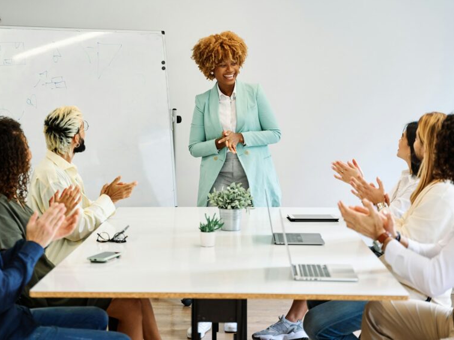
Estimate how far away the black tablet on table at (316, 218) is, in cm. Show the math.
Opposite edges: (286, 218), (339, 218)
Real size ≈ 23.9 cm
Size in pixels = 339 − 286 = 53 px
Focal length ≈ 630 px
Distance from the camera = focal length × real size / size in pixels = 630 × 23.9 / 53 = 284.1 cm
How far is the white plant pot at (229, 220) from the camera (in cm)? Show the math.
Opposite edges: (219, 214), (242, 214)
Real size ≈ 9.5 cm
Size in pixels = 242 − 219 = 23 px
Distance from the camera = focal length × real size / size in pixels = 630 × 9.5 / 23 = 260.2 cm
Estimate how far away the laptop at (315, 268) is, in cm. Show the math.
Opposite edges: (279, 216), (357, 279)
Real size ≈ 31.8 cm
Size in pixels = √((357 − 279)² + (279 − 216)²) = 100 px
Distance from the camera = focal length × real size / size in pixels = 630 × 31.8 / 100 = 200.3 cm
